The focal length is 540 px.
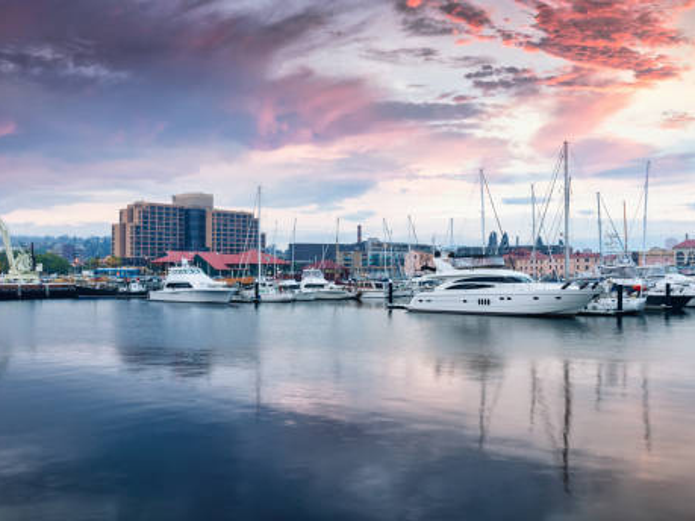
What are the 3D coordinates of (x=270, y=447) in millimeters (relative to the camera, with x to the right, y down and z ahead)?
(-1831, 4429, 12797)

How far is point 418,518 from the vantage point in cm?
925

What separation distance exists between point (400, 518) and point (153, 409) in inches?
380

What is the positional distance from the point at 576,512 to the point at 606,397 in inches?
383

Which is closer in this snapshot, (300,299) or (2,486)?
(2,486)

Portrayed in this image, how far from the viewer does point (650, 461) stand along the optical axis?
11874 mm

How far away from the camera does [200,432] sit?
549 inches

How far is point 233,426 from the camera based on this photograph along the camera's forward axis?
14.5m

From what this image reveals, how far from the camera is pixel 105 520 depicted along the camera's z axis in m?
9.15

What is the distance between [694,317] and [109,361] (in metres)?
49.5

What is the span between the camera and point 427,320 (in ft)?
156

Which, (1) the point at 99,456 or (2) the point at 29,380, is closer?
(1) the point at 99,456

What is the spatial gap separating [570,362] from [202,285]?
2172 inches

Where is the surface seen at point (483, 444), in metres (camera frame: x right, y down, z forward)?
(3.24, 4.39, 12.99)

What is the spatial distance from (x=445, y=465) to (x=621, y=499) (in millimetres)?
3300

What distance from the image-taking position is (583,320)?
45142 mm

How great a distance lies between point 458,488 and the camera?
34.2ft

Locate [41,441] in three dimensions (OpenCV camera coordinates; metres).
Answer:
(-7.48, 4.43, 13.11)

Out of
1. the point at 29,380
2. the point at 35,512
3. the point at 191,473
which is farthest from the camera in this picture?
the point at 29,380

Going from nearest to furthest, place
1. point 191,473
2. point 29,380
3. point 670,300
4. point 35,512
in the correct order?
point 35,512 < point 191,473 < point 29,380 < point 670,300

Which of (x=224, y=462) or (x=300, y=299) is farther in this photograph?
(x=300, y=299)

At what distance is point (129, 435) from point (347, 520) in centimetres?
713

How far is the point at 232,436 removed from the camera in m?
13.6
